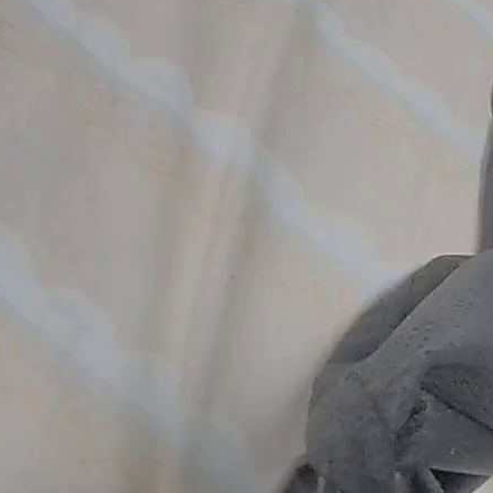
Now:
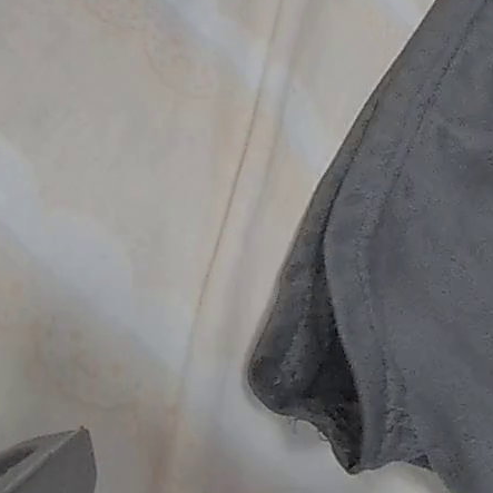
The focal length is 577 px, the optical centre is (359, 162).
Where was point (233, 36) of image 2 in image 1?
[136, 372]
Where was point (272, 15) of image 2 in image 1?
[184, 329]
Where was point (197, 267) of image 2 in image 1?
out of view
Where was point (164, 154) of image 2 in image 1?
out of view
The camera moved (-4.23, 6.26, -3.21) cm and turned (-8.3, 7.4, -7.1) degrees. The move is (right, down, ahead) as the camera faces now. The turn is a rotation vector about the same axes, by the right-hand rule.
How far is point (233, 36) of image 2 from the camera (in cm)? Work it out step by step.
Match in image 1: (136, 372)
Lens distortion: too large to triangulate
Depth ~ 16.7 cm
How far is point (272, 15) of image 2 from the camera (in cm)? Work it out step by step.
Match in image 1: (184, 329)
Lens distortion: too large to triangulate
Depth ~ 17.7 cm
